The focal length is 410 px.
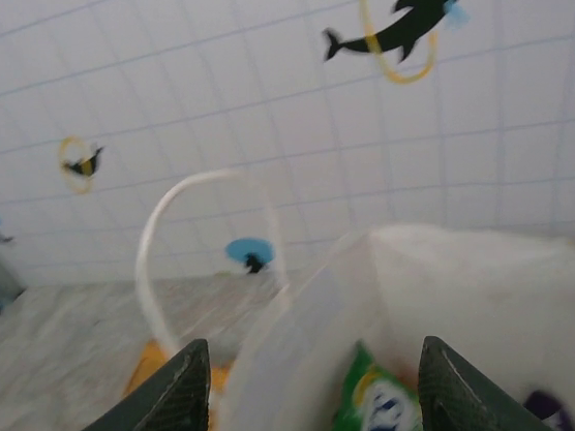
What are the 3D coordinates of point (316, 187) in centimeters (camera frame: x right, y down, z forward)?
(4.4, -4.1, 59.8)

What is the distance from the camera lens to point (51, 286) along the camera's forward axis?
2.798 feet

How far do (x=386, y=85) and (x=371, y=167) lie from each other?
0.384 feet

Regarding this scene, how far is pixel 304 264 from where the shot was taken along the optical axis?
27.19 inches

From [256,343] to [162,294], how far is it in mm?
547

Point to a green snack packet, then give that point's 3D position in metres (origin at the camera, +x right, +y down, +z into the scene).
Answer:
(381, 418), at (0.064, 0.138, 0.272)

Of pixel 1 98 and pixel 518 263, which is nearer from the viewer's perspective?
pixel 518 263

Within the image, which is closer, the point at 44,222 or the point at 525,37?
the point at 525,37

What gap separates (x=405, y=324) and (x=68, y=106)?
0.57 metres

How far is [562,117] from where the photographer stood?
0.46m

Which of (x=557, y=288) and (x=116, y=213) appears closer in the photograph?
(x=557, y=288)

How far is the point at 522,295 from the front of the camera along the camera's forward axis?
23.3 centimetres

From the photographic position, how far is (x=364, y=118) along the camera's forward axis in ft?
1.70

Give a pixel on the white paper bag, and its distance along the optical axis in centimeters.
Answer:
(468, 294), 25.3 centimeters

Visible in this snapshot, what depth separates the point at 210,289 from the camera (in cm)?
69.6

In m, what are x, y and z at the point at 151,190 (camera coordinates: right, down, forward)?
(-0.222, -0.041, 0.671)

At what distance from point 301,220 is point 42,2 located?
453 millimetres

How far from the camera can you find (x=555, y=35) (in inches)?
16.35

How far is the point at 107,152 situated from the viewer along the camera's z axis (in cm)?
64.6
